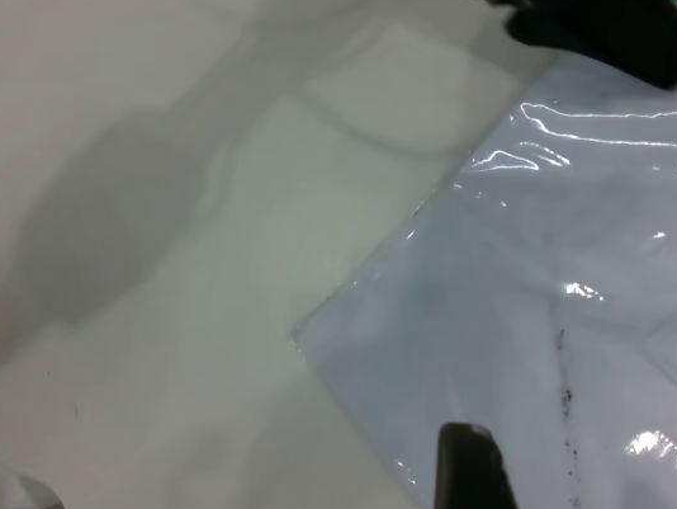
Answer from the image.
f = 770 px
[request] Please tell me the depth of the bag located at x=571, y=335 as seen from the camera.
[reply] 329 mm.
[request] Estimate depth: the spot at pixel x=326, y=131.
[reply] 417 mm.
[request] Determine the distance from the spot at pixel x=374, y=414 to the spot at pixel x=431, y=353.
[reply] 39 mm.
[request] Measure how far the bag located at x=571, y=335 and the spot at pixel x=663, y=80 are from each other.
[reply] 112 mm.
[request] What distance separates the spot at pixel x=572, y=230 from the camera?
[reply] 342 mm.
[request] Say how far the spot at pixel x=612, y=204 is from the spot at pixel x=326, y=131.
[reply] 154 mm.
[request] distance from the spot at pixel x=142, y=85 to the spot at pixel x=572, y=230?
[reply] 287 mm.
